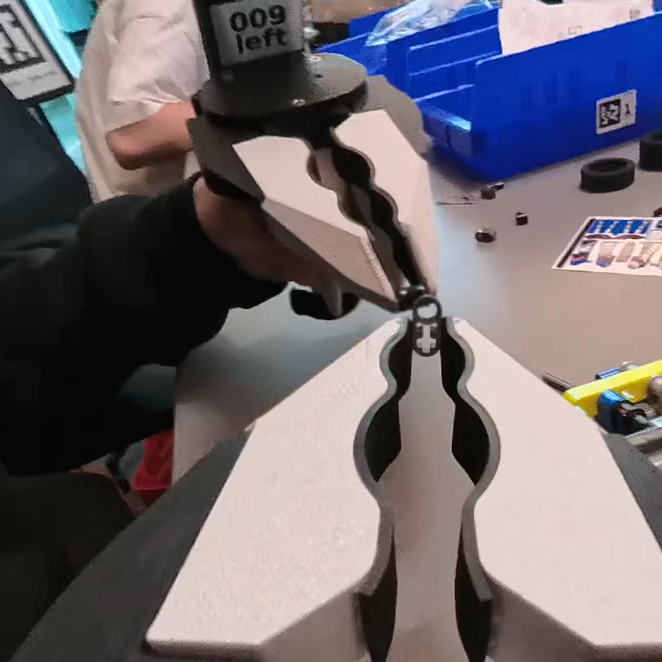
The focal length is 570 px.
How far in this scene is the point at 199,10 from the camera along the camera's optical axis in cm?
25.2

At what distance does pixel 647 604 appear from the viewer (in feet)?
0.196

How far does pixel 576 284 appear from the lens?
0.333 metres

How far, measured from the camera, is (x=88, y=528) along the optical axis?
30.7 cm

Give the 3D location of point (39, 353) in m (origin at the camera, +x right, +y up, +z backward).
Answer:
(-0.158, -0.015, -0.352)

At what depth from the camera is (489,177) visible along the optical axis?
1.732 feet

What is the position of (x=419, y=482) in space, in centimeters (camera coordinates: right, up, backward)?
(3.9, -6.5, -23.5)

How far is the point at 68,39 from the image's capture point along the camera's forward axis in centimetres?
485.8

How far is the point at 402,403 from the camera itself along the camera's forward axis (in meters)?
0.286

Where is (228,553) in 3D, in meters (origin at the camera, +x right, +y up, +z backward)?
(-0.012, -0.029, -0.075)

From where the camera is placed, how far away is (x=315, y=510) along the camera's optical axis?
79 mm

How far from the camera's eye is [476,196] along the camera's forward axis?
505 millimetres
